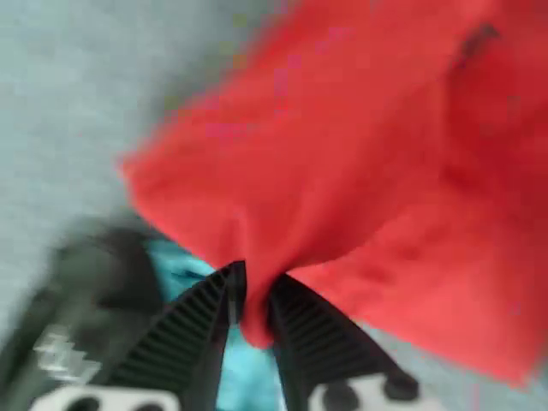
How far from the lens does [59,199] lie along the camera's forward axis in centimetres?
27.4

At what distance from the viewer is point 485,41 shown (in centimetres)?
19.0

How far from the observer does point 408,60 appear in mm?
192

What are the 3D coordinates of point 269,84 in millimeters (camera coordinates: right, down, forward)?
(-2, -65, 207)

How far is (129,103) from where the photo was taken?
0.247 meters

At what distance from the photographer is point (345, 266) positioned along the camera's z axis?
219mm

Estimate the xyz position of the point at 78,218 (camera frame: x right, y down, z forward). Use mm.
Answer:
(-137, 9, 274)

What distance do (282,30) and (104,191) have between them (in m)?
0.157

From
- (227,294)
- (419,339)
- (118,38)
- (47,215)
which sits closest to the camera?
(227,294)

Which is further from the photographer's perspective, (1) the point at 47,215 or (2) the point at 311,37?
(1) the point at 47,215

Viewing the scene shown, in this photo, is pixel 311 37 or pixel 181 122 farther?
pixel 181 122

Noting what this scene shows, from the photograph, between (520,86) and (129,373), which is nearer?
(129,373)

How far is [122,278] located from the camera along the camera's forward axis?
21.2cm

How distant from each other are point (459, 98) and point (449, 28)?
1.33 inches

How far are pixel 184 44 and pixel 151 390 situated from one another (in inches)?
8.08

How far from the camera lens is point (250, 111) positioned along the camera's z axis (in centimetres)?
21.1

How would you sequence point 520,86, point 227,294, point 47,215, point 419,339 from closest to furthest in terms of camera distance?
point 227,294 → point 520,86 → point 419,339 → point 47,215

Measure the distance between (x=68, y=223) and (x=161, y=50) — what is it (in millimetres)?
139

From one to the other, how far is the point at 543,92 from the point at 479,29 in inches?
1.72

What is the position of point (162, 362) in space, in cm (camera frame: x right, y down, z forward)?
(-2.5, 3.5, 8.6)

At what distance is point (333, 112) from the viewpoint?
19.9cm

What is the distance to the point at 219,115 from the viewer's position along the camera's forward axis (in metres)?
0.216

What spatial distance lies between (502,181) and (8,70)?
1.031 ft
